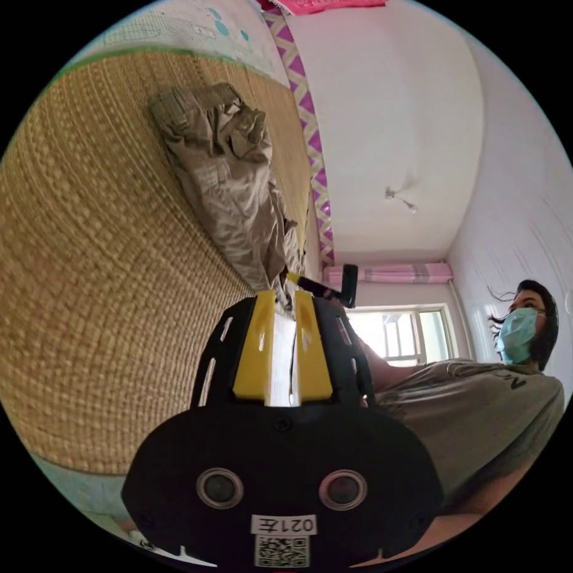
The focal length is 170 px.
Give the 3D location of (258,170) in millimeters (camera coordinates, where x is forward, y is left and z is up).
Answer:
(273, 51, 208)

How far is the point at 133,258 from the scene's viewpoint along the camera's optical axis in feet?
0.456

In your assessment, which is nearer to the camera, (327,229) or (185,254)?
(185,254)

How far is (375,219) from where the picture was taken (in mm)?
2086

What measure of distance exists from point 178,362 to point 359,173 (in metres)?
2.156

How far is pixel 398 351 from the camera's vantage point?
7.126 feet

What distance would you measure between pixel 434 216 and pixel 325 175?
1.555m

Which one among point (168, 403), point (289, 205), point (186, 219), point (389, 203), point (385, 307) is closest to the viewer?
point (168, 403)

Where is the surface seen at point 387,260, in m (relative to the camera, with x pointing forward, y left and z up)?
(2.666, -1.713, 0.453)

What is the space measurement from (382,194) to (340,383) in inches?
91.09

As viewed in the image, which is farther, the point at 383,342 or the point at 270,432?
the point at 383,342

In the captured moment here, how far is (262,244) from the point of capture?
35.0 cm

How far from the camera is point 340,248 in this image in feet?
8.860

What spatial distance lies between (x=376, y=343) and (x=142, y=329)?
9.228 ft

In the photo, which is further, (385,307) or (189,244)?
(385,307)

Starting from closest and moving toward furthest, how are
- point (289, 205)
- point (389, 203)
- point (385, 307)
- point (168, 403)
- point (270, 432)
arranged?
1. point (270, 432)
2. point (168, 403)
3. point (289, 205)
4. point (389, 203)
5. point (385, 307)

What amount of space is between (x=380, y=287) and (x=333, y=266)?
0.911 m

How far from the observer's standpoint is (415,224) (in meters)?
1.940

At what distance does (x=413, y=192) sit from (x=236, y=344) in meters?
2.403

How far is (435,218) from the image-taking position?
1.738 metres

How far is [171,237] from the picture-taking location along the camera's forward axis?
189 millimetres

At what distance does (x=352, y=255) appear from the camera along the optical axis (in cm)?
277.1

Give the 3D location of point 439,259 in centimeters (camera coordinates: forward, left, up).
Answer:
(232.4, -265.2, 48.4)
